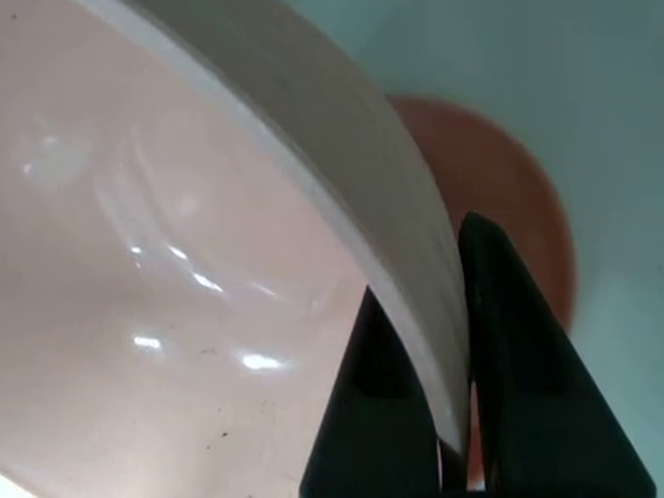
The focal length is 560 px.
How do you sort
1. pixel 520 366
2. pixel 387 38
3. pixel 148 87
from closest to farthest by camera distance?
pixel 520 366, pixel 148 87, pixel 387 38

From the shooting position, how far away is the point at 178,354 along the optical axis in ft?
0.524

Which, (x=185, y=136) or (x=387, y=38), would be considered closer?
(x=185, y=136)

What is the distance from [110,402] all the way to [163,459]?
21mm

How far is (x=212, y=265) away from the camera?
0.153 meters

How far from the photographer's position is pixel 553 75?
0.179 meters

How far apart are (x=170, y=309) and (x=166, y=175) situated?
0.039 m

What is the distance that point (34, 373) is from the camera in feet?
0.502

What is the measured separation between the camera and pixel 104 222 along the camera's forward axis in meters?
0.152

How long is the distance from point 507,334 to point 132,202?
0.106 metres

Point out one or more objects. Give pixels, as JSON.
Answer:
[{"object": "red plate", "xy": [519, 193]}]

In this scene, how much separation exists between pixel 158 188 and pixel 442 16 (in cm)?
13.7

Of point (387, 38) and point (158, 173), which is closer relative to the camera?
point (158, 173)

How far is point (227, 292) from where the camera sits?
155mm

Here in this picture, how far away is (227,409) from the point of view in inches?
6.03

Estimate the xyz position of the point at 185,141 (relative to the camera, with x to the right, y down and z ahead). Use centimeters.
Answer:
(-3.5, -2.6, 13.8)

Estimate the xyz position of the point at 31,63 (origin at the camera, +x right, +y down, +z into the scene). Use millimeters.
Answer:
(-64, -40, 127)

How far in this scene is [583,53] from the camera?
7.00 inches
